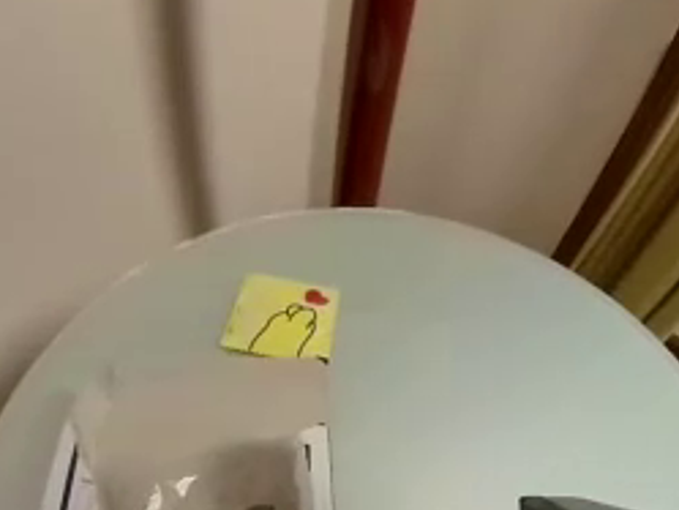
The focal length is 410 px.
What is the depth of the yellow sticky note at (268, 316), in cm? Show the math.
Actual size ≈ 6.7 cm
Edge pixels: (230, 311), (333, 326)
Size in pixels = √((333 - 230)² + (326 - 311)²) = 104 px
Distance = focal length · actual size / size in pixels = 410 · 6.7 / 104 = 26.4 cm
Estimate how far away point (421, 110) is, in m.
0.735
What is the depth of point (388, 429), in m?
0.226
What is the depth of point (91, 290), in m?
0.526
